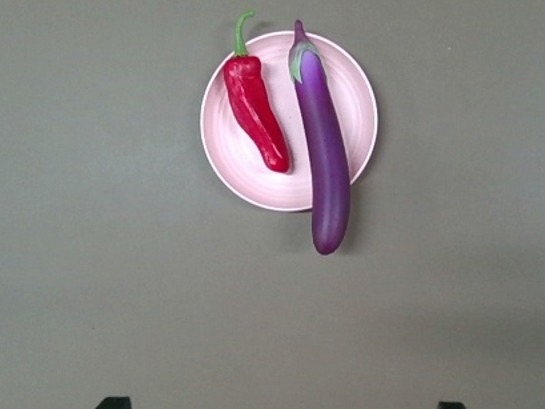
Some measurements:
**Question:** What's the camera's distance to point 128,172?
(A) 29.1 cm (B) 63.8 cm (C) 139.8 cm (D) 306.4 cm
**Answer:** B

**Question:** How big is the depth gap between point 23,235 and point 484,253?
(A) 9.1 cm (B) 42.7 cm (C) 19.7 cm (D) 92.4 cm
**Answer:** A

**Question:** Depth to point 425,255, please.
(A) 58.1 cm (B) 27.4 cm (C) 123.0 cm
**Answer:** A

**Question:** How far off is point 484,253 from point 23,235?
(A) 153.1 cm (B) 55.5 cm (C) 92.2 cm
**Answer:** B

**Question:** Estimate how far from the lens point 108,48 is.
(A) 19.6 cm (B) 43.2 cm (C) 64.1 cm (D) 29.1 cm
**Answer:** C

